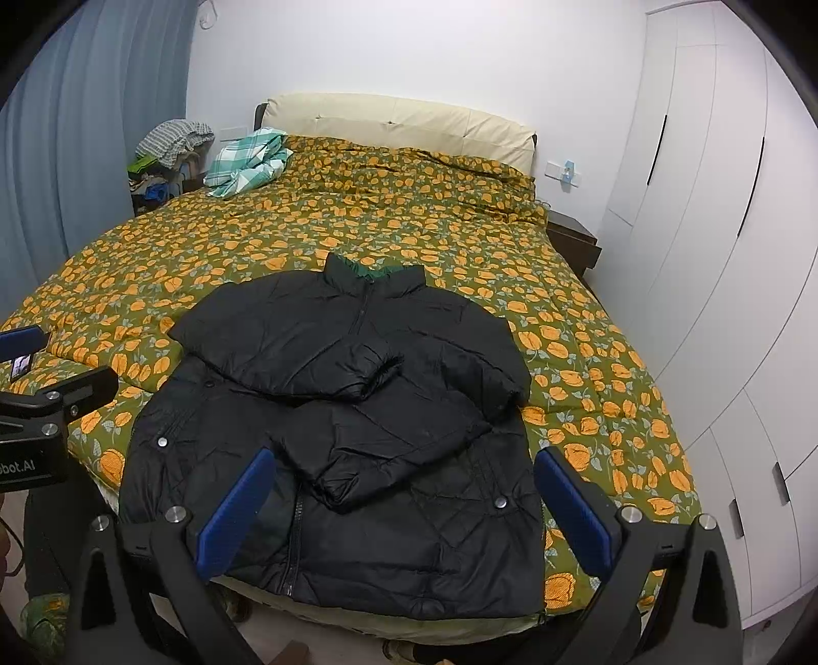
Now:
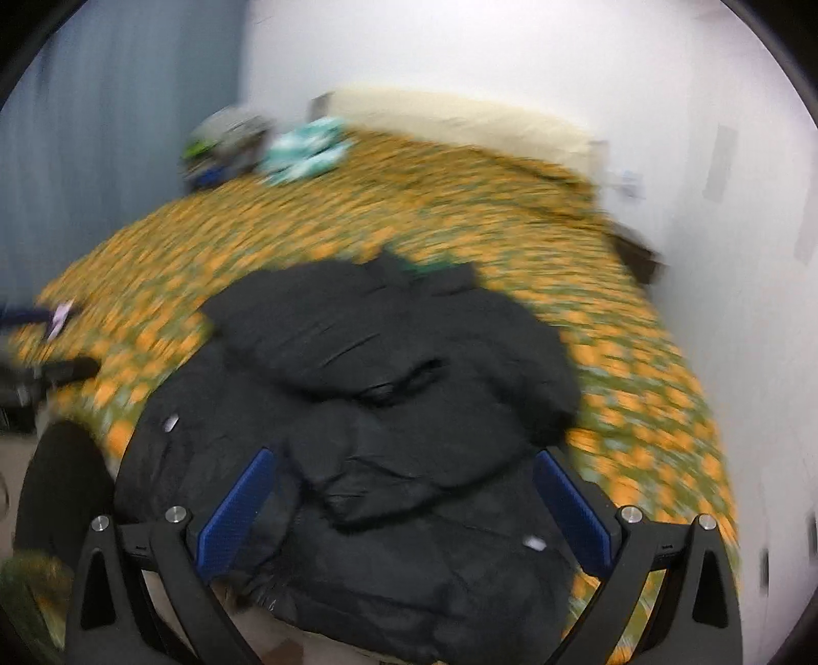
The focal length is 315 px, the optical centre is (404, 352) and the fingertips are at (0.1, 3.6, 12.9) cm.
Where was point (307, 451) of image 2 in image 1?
[299, 447]
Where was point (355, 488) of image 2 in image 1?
[346, 473]
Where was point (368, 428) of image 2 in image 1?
[347, 422]
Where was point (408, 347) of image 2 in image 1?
[369, 348]
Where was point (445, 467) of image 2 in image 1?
[417, 447]
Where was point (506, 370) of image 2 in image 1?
[459, 361]
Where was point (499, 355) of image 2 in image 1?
[452, 348]
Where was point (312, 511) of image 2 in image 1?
[310, 499]
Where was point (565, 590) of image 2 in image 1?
[535, 541]
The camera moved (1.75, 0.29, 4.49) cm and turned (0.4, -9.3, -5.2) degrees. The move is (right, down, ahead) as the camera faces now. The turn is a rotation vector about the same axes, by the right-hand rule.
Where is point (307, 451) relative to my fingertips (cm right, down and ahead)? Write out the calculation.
In image 1: (299, 447)
Lens distortion: small
Corrected for the turn = (299, 447) rotated by (-0.4, 9.3, 5.2) degrees = (345, 438)
Shift in x = 345 − 307 = 38 px
Pixels from centre = 345 − 404 = -59 px
Depth = (focal length × move right − pixels from centre × move ahead) ÷ shift = (315 × 1.75 − (-59) × 4.49) ÷ 38 = (551.25 − (-264.91)) ÷ 38 = 816.16 ÷ 38 = 21.5 cm
Right of the camera ≈ -7.1 cm
Down from the camera ≈ 7.2 cm
Offset = (right, down, depth) − fingertips = (-7.1, 7.2, 21.5) − (0.1, 3.6, 12.9) = (-7.2, 3.6, 8.6) cm
If I closed now, would that point be between the fingertips? no
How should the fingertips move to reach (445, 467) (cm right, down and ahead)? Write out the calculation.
In image 1: (417, 447)
Lens distortion: too large to triangulate
Estimated depth ≈ 23.7 cm
Right of the camera ≈ 3.2 cm
Down from the camera ≈ 9.1 cm
Offset = (right, down, depth) − fingertips = (3.2, 9.1, 23.7) − (0.1, 3.6, 12.9) = (3.1, 5.5, 10.8) cm
If I closed now, would that point be between the fingertips? no
